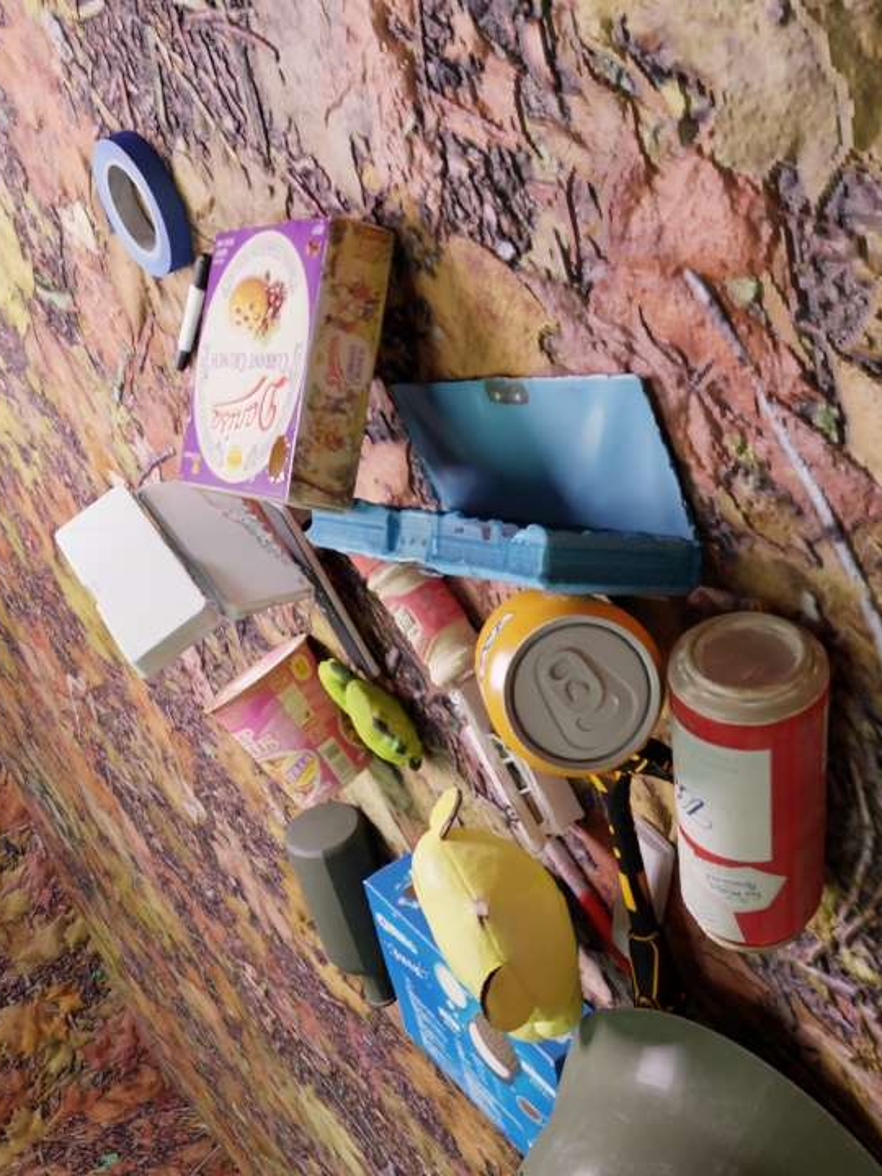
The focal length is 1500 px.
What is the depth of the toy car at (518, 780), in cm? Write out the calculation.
Edge pixels: (469, 676), (556, 835)
Physical span ≈ 10.9 cm
Span in pixels = sqrt((556 - 469)^2 + (835 - 676)^2) = 181 px
Distance = focal length * physical span / span in pixels = 1500 * 10.9 / 181 = 90.3 cm
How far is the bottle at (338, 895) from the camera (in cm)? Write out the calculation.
Edge pixels: (315, 805), (390, 1004)
Physical span ≈ 18.6 cm
Span in pixels = sqrt((390 - 315)^2 + (1004 - 805)^2) = 213 px
Distance = focal length * physical span / span in pixels = 1500 * 18.6 / 213 = 131.0 cm
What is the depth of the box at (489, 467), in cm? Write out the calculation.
Edge pixels: (309, 524), (696, 534)
Physical span ≈ 19.1 cm
Span in pixels = sqrt((696 - 309)^2 + (534 - 524)^2) = 387 px
Distance = focal length * physical span / span in pixels = 1500 * 19.1 / 387 = 74.0 cm
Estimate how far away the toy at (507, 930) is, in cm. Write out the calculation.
Edge pixels: (432, 809), (576, 1027)
Physical span ≈ 16.2 cm
Span in pixels = sqrt((576 - 432)^2 + (1027 - 809)^2) = 261 px
Distance = focal length * physical span / span in pixels = 1500 * 16.2 / 261 = 93.1 cm
